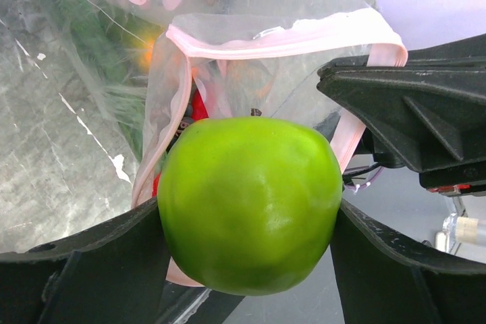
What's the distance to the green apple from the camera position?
The green apple sits about 97 mm away.

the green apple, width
I'd estimate 68 mm.

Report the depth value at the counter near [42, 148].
Approximately 289 mm.

